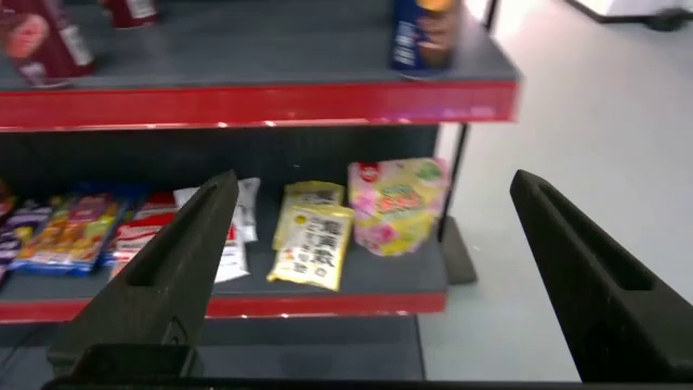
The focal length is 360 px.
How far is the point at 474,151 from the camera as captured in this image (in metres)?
1.792

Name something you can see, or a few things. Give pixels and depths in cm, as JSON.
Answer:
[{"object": "blue can", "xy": [425, 35], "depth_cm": 31.7}]

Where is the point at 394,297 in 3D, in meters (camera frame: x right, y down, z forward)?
(0.087, 0.181, 0.653)

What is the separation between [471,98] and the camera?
1.153 feet

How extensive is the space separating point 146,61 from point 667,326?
18.64 inches

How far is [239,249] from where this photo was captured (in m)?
0.693

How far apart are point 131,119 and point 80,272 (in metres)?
0.484

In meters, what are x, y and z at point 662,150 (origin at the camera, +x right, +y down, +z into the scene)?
(1.627, -0.254, 1.847)

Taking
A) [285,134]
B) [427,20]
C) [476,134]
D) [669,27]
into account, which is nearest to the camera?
[427,20]

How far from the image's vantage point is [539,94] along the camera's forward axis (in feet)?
7.030

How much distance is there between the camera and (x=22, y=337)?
102.2 cm

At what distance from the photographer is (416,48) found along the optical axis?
1.069 feet

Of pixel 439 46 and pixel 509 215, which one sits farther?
pixel 509 215

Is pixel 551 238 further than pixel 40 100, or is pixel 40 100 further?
pixel 40 100

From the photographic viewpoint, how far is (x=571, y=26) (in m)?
2.805

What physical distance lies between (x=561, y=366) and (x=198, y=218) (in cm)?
133.1

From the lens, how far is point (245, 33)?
1.513 ft

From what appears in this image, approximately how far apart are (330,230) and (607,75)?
251.3cm
